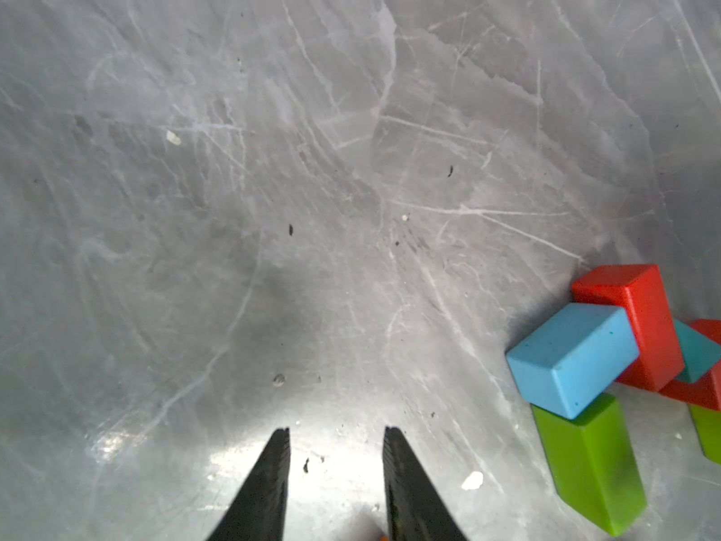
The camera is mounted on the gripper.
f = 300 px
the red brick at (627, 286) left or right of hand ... Right.
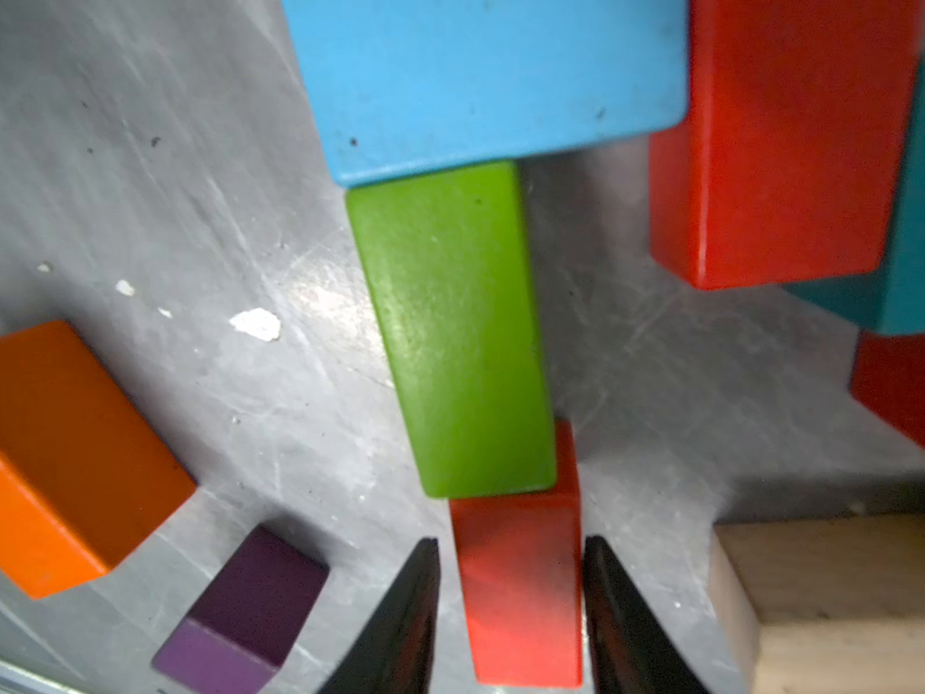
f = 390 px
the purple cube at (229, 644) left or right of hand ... Left.
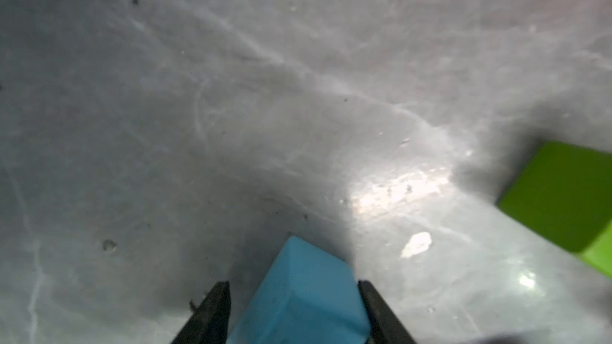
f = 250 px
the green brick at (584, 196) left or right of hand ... Right.
